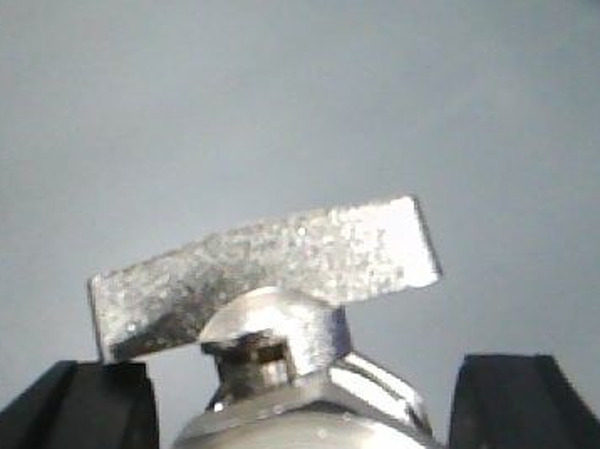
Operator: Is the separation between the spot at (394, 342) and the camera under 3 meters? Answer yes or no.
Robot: yes
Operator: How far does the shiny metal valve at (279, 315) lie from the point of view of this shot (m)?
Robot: It's about 0.12 meters away.
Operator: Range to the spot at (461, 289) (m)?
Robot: Roughly 1.26 meters.
